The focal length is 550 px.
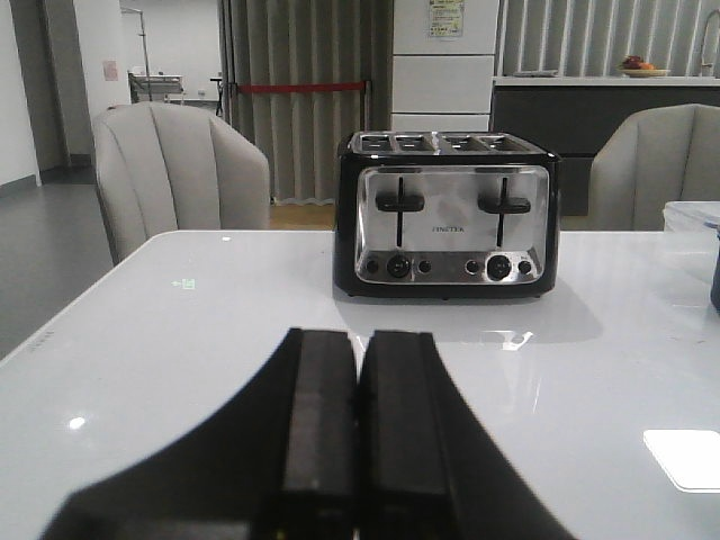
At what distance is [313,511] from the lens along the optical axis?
7.1 cm

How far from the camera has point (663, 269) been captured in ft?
2.464

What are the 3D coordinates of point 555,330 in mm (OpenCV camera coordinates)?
(205, 87, 586)

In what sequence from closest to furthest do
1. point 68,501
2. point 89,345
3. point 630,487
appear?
point 68,501 → point 630,487 → point 89,345

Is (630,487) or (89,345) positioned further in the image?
(89,345)

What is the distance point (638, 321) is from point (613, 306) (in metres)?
0.038

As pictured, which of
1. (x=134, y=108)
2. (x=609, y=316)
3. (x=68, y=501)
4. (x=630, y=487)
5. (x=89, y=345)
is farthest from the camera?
(x=134, y=108)

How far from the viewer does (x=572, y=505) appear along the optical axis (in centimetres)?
35.6

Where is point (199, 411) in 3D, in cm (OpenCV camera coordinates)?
(-13.1, 13.3, 45.3)

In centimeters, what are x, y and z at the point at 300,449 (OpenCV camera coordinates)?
(-0.8, 2.8, 7.8)

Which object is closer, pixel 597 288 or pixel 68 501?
pixel 68 501

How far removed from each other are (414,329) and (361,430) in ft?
1.670

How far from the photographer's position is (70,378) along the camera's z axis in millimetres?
499

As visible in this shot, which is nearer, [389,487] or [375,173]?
[389,487]

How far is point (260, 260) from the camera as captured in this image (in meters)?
0.792

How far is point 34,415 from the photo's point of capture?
44.9 cm

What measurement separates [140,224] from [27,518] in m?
1.236

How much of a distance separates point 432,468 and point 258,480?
0.023m

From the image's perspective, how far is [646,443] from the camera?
1.355ft

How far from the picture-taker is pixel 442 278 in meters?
0.633

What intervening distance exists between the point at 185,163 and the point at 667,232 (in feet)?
3.965

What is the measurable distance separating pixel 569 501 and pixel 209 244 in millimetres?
649

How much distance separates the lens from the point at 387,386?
0.094 meters
